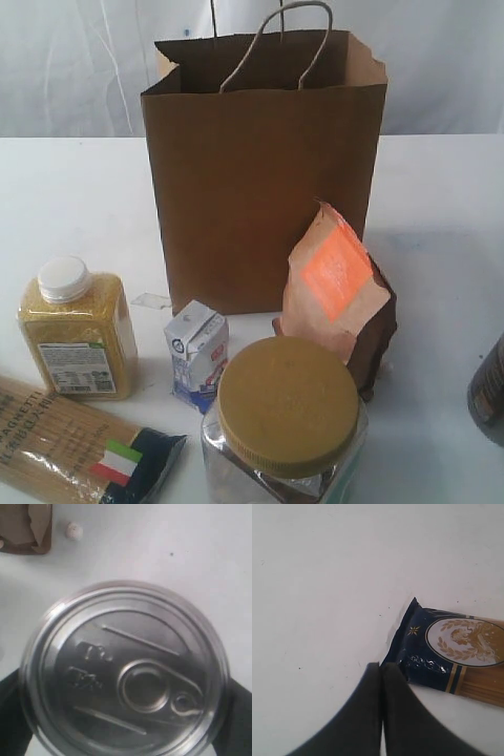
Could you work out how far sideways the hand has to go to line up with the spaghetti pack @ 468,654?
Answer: Right 0.072m.
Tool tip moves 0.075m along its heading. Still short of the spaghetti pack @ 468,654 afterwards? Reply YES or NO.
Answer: YES.
